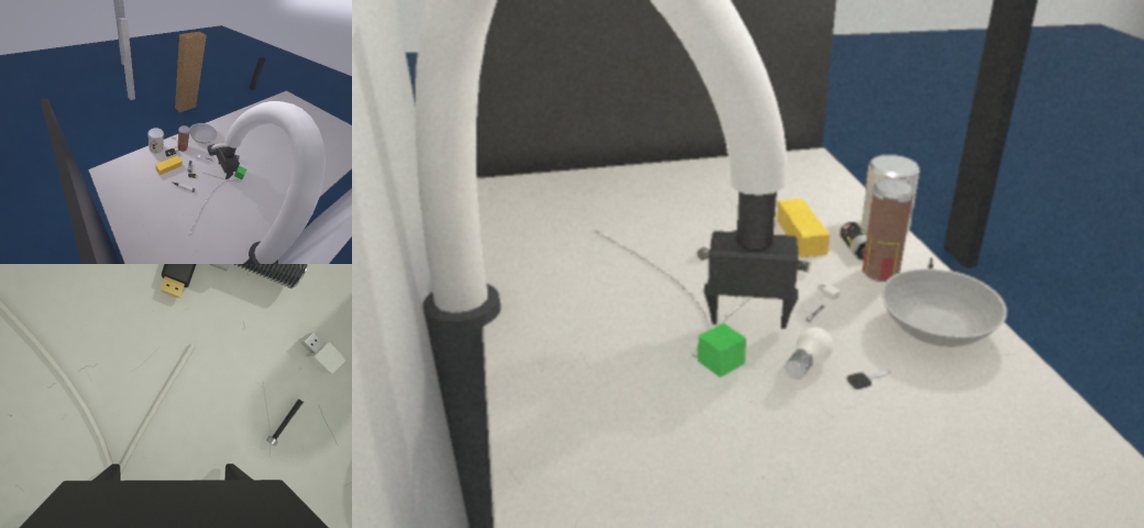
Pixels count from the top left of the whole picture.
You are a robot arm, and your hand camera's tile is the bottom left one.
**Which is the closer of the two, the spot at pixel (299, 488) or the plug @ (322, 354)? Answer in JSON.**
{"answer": "plug @ (322, 354)"}

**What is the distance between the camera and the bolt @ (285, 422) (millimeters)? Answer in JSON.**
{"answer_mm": 155}

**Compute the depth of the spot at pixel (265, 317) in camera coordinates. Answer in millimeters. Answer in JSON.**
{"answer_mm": 148}

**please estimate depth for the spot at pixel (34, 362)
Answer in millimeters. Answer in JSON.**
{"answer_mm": 152}

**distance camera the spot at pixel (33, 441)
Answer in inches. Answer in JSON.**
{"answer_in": 6.3}

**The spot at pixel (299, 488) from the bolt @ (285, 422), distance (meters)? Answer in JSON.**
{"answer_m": 0.060}

